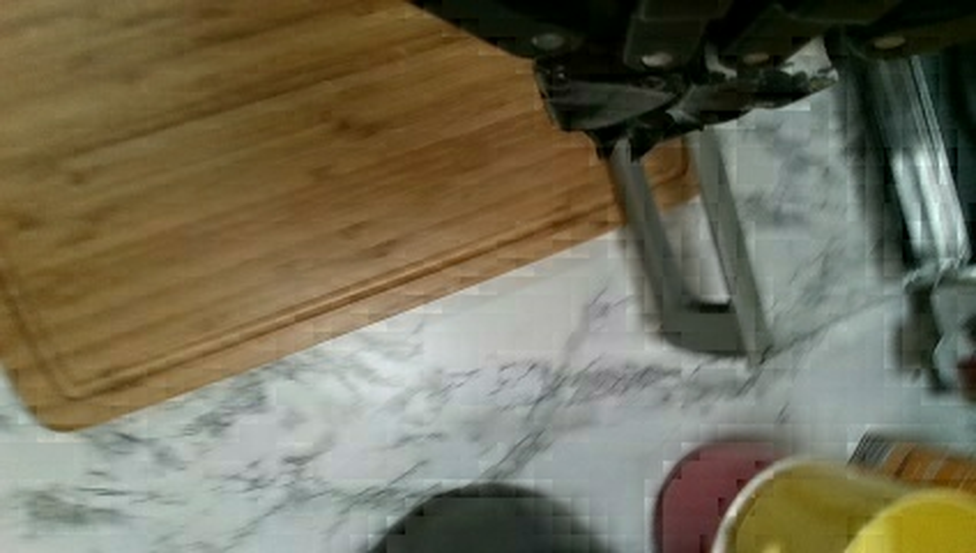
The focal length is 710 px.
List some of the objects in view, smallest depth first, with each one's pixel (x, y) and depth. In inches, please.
1. yellow cup: [795, 505], 13.1 in
2. wooden cutting board: [194, 194], 15.1 in
3. red cup: [691, 503], 15.7 in

